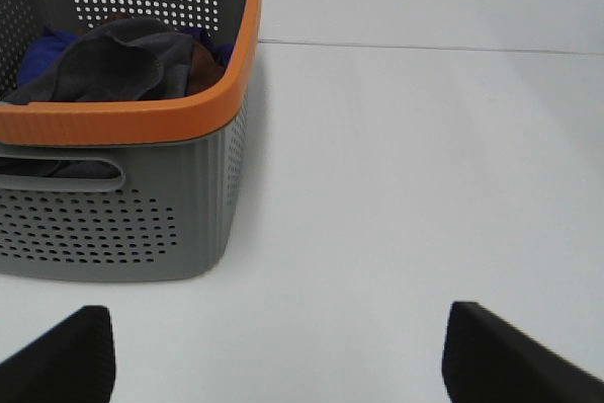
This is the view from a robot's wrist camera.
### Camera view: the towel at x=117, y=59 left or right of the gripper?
I'm going with left.

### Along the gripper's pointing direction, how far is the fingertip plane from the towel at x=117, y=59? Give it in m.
0.372 m or so.

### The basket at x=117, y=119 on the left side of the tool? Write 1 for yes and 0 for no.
1

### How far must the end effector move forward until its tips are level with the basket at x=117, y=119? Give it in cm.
Looks like 18.1 cm.

